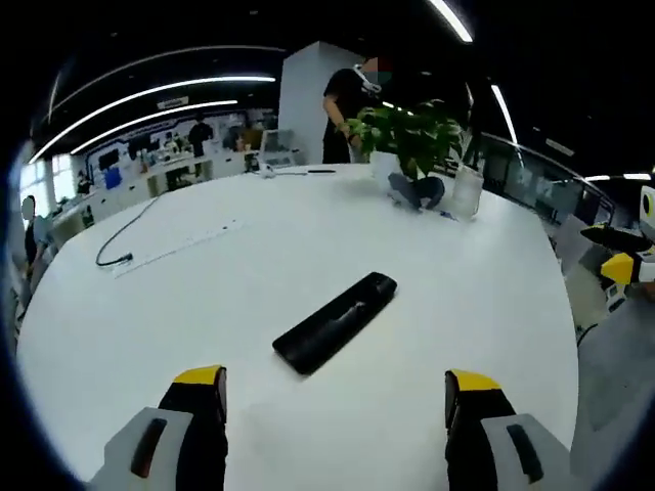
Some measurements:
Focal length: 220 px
Is it false that the remote control at (336, 322) is closer to the camera than the potted plant at (407, 138)?
Options: yes | no
no
To get the potted plant at (407, 138) sharp after focusing on the remote control at (336, 322), would the focus have to move closer in?
Options: no | yes
no
